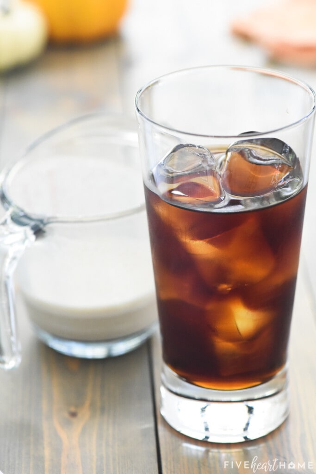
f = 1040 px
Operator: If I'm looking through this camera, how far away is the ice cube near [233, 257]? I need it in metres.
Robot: It's about 0.449 metres away.
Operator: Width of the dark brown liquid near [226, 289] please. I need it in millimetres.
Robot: My estimate is 78 millimetres.
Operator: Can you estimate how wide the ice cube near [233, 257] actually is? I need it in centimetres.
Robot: Approximately 3.3 centimetres.
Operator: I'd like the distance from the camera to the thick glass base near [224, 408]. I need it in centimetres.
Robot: 48.4 centimetres or so.
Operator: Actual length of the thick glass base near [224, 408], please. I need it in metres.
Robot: Maybe 0.060 metres.
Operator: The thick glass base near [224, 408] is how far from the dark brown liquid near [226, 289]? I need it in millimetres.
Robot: Around 63 millimetres, point to point.
